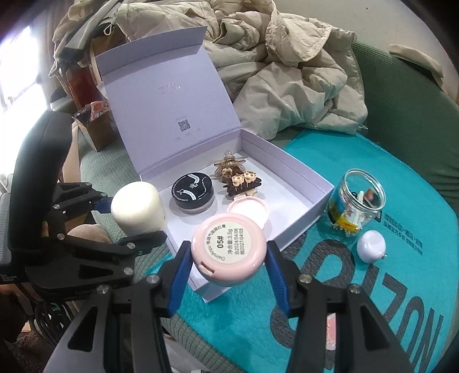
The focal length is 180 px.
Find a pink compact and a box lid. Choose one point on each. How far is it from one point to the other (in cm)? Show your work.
Pink compact: pixel (228, 251), depth ≈ 10.0 cm
Box lid: pixel (166, 95), depth ≈ 26.4 cm
Gap across the image ≈ 24.3 cm
Depth gap = 26.4 − 10.0 = 16.4 cm
Distance = √(gap across the image² + depth gap²) = √(24.3² + 16.4²) = 29.3 cm
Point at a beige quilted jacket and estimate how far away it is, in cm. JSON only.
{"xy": [287, 72], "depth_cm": 31.7}
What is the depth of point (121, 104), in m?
0.235
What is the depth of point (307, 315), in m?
0.051
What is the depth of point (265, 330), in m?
0.161
